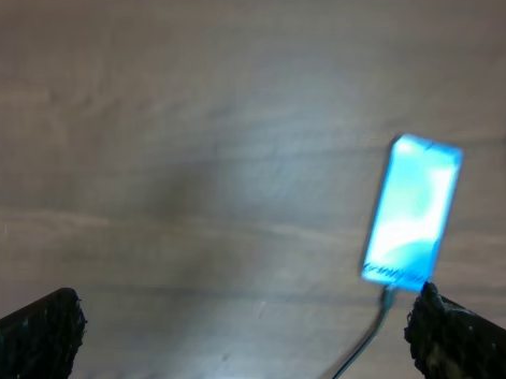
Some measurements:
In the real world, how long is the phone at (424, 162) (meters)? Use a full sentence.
The maximum extent of the phone at (424, 162) is roughly 0.163 m.
